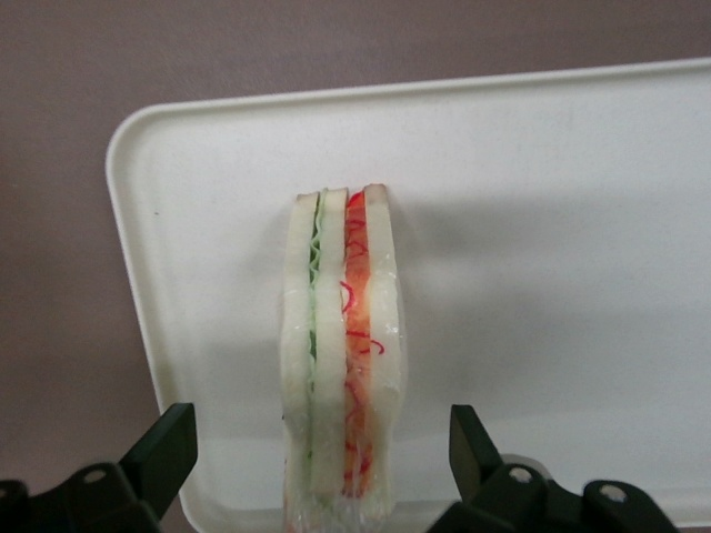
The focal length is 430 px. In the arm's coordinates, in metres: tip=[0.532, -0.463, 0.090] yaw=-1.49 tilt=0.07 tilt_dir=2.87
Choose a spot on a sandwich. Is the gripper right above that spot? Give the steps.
Sandwich: at (343, 354)
Going straight down, the gripper lands at: (326, 410)
Offset right in the image ≈ 0.006 m
Offset up in the image ≈ 0.018 m
Image right, in the arm's axes = (cos(yaw), sin(yaw)) = (cos(-1.49), sin(-1.49)) = (0.081, -0.997)
Image up, in the arm's axes = (-sin(yaw), cos(yaw)) = (0.997, 0.081)
Move = offset right * image right + offset up * image up = 0.006 * (0.081, -0.997) + 0.018 * (0.997, 0.081) = (0.018, -0.005) m
New position = tip + move = (0.532, -0.463) + (0.018, -0.005) = (0.550, -0.468) m
Length of the move = sqrt(0.018^2 + (-0.005)^2) = 0.019 m
Lined up (within 0.02 m)? 0.019 < 0.02, so yes
